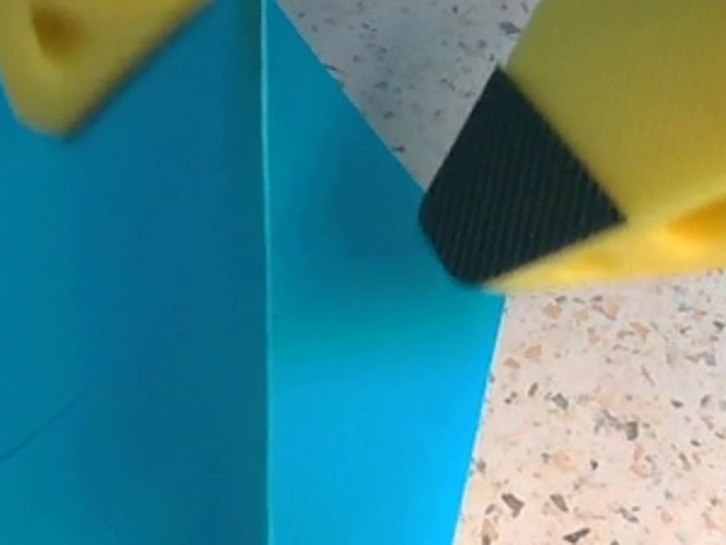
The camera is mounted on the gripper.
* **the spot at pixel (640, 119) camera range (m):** 0.104
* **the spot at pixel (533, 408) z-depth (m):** 0.149
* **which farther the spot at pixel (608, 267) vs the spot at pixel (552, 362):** spot at pixel (552, 362)
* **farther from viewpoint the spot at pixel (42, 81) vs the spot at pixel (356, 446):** spot at pixel (356, 446)
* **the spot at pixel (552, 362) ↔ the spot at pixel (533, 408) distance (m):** 0.010
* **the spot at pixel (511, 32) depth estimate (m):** 0.198
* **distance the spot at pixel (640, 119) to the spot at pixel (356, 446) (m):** 0.061
